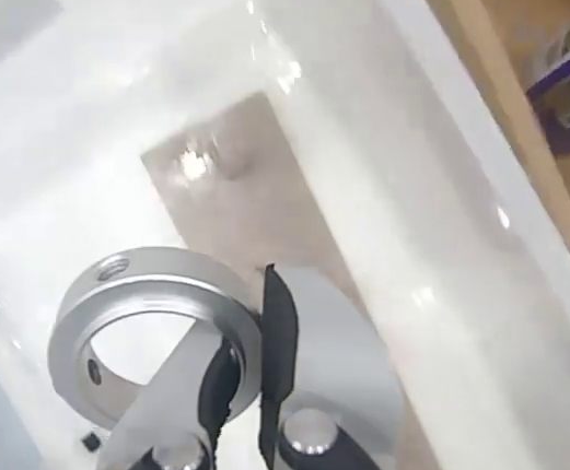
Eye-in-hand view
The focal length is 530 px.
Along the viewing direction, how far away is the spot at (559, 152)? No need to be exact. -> 0.22 meters, roughly.
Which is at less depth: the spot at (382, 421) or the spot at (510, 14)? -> The spot at (382, 421), I think.
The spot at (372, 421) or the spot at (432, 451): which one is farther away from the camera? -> I'd go with the spot at (432, 451).
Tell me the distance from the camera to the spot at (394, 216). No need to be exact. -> Close to 0.23 meters.
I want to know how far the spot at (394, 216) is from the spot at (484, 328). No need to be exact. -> Estimated: 0.06 meters.
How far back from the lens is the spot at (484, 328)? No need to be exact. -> I'd estimate 0.22 meters.
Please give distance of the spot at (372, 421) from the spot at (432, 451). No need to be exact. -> I get 0.15 meters.
